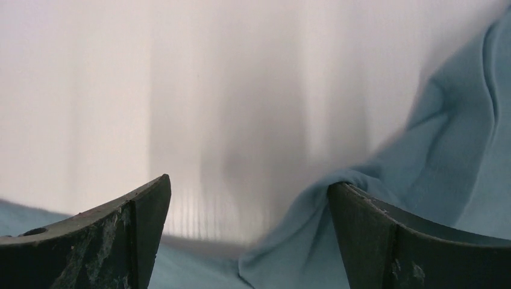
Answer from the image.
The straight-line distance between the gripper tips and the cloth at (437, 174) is 10.2 centimeters.
